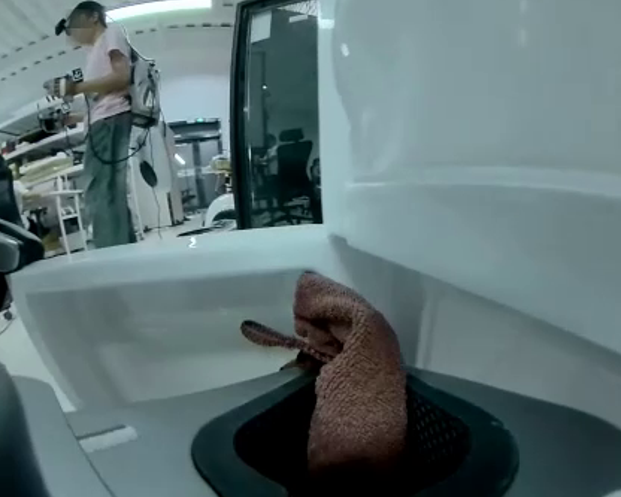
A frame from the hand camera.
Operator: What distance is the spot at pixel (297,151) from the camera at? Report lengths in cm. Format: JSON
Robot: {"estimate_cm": 60.7}
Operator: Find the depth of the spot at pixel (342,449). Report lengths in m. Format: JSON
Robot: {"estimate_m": 0.068}
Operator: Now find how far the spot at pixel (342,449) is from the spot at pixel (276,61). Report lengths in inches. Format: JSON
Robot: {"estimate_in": 31.1}
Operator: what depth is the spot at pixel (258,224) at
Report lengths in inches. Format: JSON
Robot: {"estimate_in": 27.2}
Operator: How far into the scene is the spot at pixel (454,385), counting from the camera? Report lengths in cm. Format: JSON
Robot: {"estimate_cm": 6.4}
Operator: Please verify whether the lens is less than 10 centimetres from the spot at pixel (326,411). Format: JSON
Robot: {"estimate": true}
